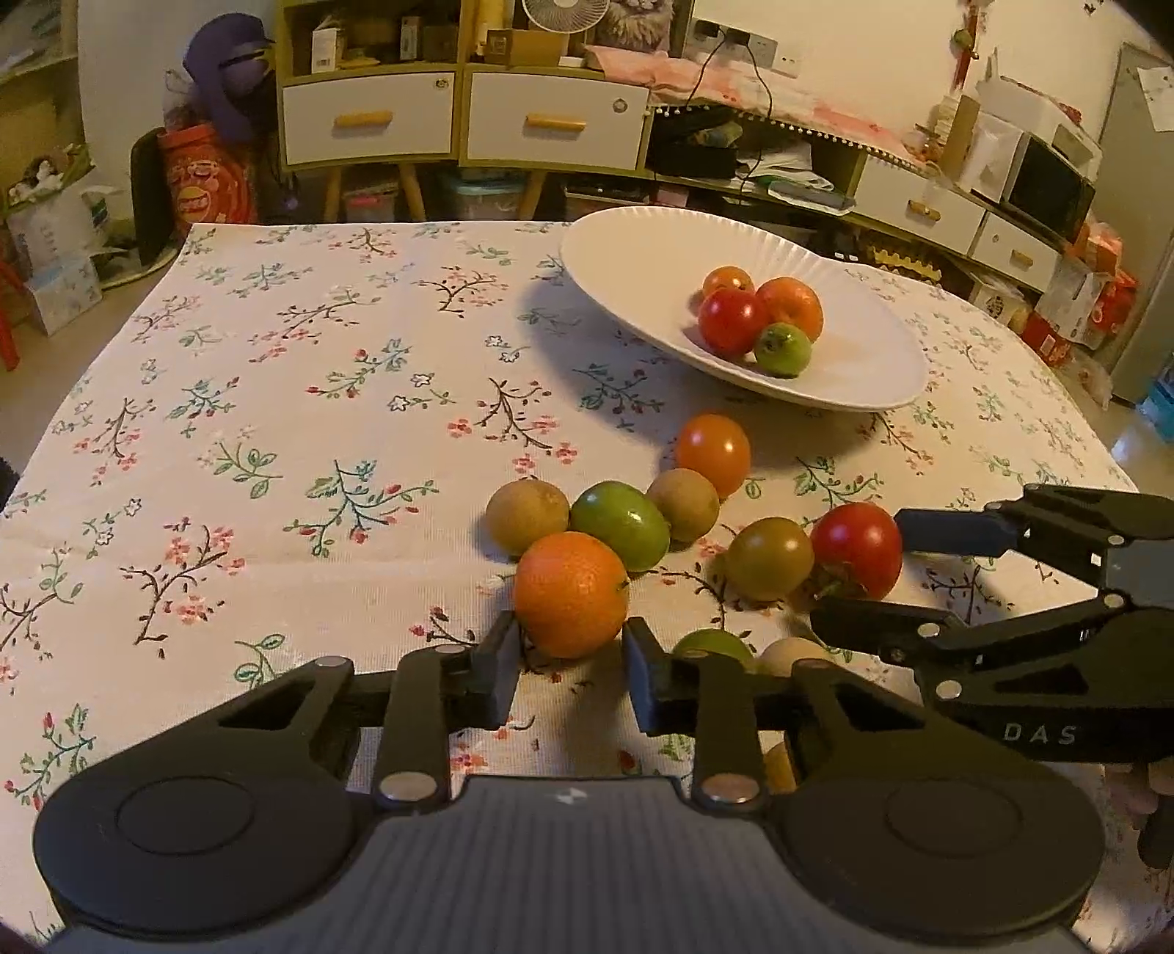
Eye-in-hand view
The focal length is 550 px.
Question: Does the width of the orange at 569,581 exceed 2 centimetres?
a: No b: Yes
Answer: b

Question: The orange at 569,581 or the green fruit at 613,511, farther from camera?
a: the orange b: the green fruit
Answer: b

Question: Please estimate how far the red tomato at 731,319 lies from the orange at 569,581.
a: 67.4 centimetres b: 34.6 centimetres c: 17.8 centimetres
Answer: c

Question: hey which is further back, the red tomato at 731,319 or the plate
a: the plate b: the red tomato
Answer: a

